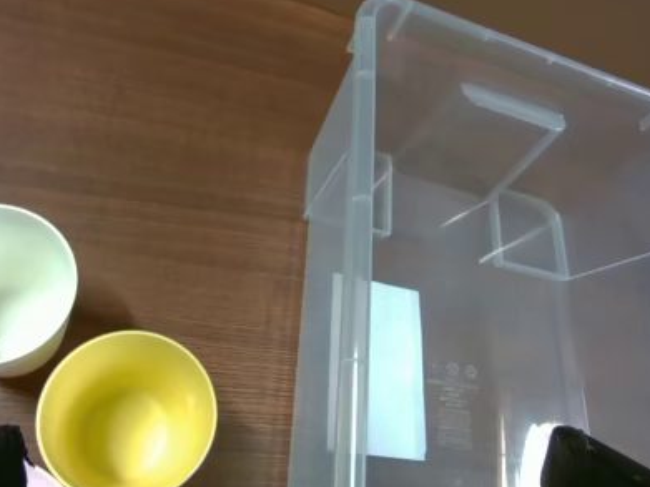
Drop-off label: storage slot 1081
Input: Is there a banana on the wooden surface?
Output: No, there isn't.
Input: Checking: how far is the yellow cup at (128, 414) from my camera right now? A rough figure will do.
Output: ~297 mm.
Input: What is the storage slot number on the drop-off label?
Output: The storage slot number is 1081.
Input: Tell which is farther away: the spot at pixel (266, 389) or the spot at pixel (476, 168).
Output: The spot at pixel (476, 168).
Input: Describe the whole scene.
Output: A large clear plastic bin sits on a brown wood-grain surface, taking up the right side of the view. To its left are a yellow cup and a pale, whitish-green cup, both open at the top. Dark parts, probably the gripper's fingers, show at the bottom corners.
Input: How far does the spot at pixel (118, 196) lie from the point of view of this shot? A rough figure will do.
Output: ~359 mm.
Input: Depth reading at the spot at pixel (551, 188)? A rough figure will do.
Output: ~484 mm.
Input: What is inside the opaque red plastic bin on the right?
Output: The bin on the right is actually clear and colourless rather than opaque red, and it looks empty apart from a pale rectangle seen at its side.
